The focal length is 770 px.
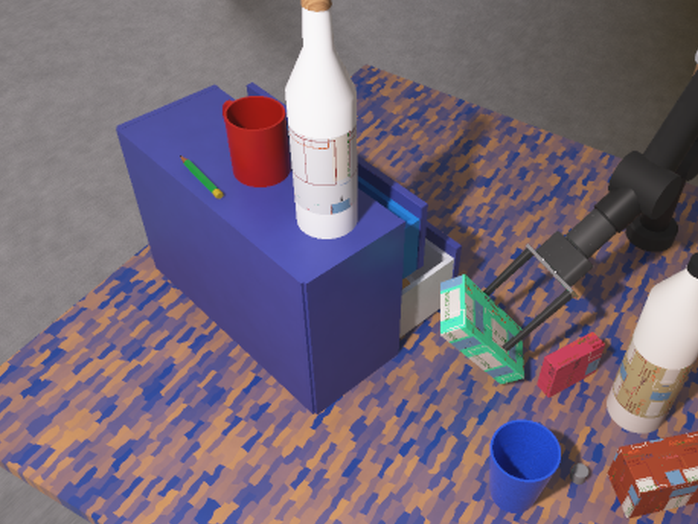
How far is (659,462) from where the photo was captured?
0.95 meters

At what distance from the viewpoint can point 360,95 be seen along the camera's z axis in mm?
1667

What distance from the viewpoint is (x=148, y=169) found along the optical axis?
110.5 centimetres

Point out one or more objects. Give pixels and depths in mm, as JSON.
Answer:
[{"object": "box", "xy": [691, 468], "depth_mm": 944}, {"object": "bottle", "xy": [322, 124], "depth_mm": 843}]

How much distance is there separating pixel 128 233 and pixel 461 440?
5.401 ft

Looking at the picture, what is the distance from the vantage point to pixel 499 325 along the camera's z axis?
108.2 cm

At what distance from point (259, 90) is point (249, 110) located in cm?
18.8

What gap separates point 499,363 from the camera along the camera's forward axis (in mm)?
1066

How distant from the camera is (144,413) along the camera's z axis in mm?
1115

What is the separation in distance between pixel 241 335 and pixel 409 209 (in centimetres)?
32.2

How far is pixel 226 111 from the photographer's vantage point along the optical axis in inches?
39.26

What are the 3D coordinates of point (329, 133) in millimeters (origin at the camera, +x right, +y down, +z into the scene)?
(-19, -139, 853)

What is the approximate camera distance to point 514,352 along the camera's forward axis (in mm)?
1096

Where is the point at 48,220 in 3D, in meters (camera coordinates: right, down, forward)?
(-0.908, -0.124, 2.502)
